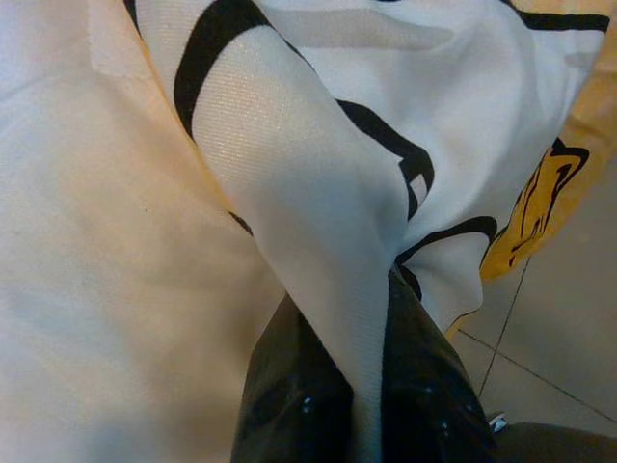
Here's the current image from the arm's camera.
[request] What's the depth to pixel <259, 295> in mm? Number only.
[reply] 90
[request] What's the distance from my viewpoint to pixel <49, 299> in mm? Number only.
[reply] 83
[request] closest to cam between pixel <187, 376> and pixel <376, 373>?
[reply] pixel <376, 373>
